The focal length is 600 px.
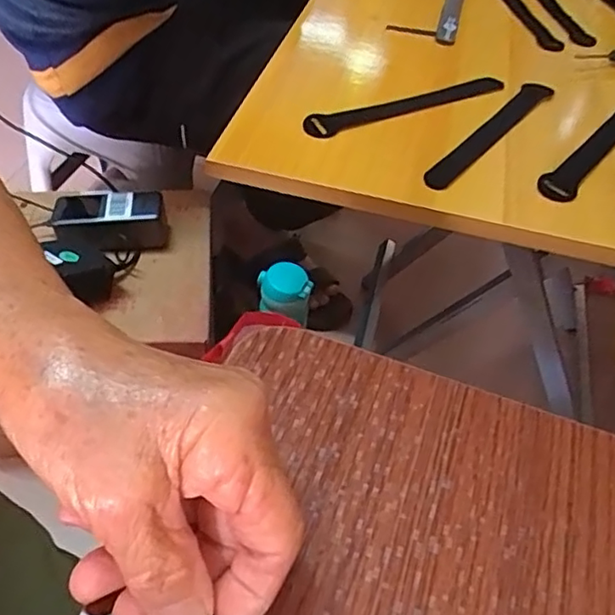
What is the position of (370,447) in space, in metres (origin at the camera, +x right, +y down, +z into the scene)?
(0.027, 0.059, 0.258)

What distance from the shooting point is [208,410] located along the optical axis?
0.166m

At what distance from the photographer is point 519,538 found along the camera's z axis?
9.31 inches

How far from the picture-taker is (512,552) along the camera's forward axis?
0.233 metres

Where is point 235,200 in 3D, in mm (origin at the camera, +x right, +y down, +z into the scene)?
(-130, -194, 1073)

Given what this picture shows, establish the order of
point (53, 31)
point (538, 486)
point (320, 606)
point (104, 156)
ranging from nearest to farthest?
point (320, 606)
point (538, 486)
point (53, 31)
point (104, 156)

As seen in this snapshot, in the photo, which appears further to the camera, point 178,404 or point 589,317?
point 589,317

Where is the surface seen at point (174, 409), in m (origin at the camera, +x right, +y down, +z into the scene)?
(-0.037, 0.029, 0.168)

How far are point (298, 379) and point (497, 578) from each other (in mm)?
112

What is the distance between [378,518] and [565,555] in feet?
0.235

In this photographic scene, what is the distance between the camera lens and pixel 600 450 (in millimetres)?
265

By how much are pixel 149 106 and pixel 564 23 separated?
0.497 m

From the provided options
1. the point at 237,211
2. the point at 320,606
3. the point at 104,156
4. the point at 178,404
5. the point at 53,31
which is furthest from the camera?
the point at 237,211

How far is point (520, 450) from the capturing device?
262 mm

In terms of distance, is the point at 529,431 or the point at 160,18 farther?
the point at 160,18

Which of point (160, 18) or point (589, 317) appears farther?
point (589, 317)

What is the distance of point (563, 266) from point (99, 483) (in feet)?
2.031

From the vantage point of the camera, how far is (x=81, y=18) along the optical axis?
704 millimetres

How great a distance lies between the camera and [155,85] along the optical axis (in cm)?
74.5

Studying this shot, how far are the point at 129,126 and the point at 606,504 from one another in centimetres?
69.3

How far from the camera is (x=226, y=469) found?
0.167 m

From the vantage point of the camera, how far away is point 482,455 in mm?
260

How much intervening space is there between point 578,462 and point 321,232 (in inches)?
35.50
